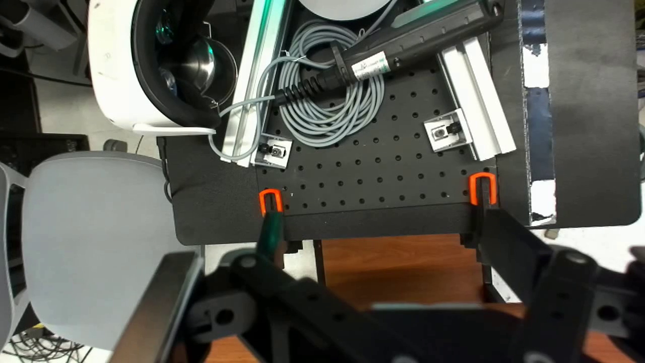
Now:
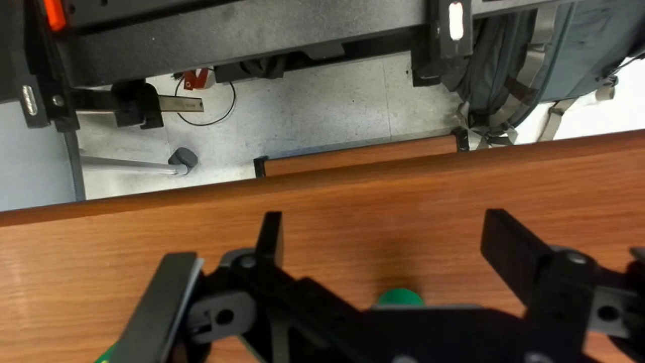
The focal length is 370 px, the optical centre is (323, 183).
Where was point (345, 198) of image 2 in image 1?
hidden
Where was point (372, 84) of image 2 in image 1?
hidden
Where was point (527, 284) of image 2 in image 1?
on the gripper
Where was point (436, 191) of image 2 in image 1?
hidden
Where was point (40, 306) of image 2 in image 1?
out of view
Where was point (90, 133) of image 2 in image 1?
hidden
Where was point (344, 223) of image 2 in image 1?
hidden
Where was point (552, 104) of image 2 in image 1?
hidden
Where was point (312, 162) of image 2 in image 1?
hidden
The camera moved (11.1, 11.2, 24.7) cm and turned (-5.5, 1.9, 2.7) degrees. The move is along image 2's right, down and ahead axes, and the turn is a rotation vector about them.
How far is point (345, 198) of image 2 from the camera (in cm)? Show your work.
Match in image 1: hidden, so can't triangulate
Depth ≈ 22.0 cm
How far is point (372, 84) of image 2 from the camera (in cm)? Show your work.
Match in image 1: hidden, so can't triangulate
Depth ≈ 93.2 cm
